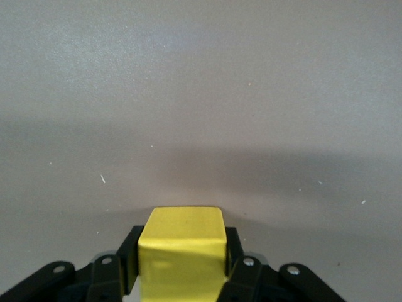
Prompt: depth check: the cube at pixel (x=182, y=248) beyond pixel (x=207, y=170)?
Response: Nope

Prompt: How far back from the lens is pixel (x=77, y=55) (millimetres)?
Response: The camera is 160 mm from pixel (x=77, y=55).

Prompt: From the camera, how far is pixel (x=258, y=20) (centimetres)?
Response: Pixel (x=258, y=20) sits about 15.6 cm away.

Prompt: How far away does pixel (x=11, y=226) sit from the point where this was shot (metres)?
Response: Its depth is about 0.183 m.

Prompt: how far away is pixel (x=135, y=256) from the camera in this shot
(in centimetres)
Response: I'd estimate 13.5 cm.

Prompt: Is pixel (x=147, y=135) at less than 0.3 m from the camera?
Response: Yep

